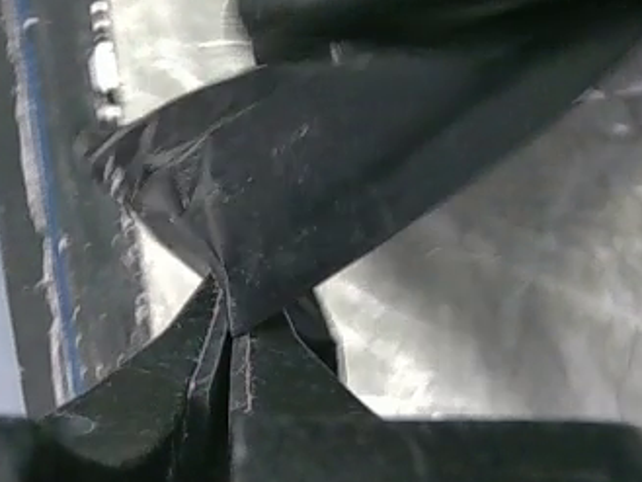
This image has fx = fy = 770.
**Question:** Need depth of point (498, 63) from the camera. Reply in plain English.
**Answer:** Point (498, 63) sits about 0.150 m away.

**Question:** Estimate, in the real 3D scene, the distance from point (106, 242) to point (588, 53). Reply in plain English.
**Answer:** The distance is about 0.225 m.

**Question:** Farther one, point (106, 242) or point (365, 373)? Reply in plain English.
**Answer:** That would be point (106, 242).

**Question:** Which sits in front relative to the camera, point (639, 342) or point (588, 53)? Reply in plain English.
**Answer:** Closer: point (588, 53)

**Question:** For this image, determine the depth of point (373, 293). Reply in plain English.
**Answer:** Maybe 0.228 m.

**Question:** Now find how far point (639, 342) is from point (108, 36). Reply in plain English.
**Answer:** It's about 0.223 m.

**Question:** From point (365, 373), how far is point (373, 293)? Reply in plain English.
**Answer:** They're about 0.025 m apart.

